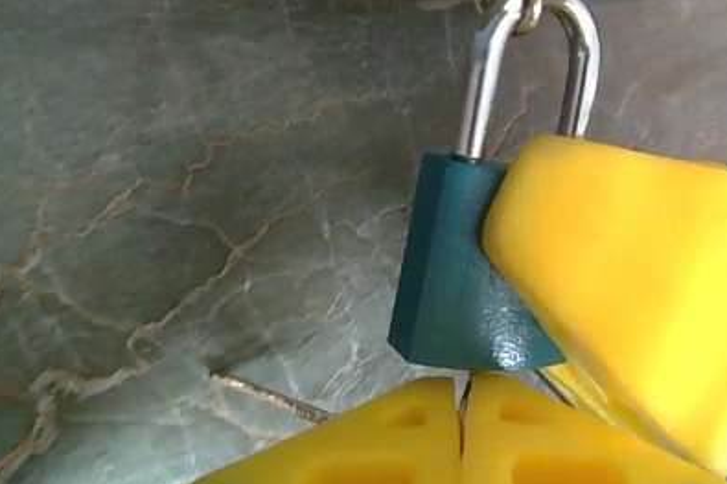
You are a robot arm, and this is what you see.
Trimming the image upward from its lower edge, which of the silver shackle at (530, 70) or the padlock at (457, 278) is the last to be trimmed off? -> the silver shackle
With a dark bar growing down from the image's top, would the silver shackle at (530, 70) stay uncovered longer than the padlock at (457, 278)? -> no
